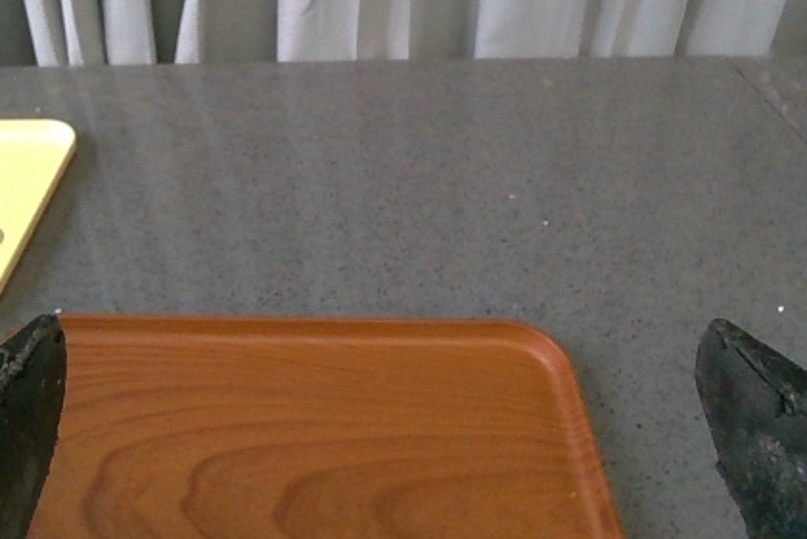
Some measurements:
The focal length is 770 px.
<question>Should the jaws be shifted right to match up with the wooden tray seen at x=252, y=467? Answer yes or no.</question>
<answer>No.</answer>
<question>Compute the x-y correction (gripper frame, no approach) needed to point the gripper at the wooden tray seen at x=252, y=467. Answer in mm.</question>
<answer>The sideways and vertical offset from the gripper's axis to the wooden tray seen at x=252, y=467 is 40mm to the left and 232mm down.</answer>
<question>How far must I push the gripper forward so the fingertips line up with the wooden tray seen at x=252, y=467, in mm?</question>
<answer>Along the tool axis, the wooden tray seen at x=252, y=467 sits beyond the tool tip by 165mm.</answer>
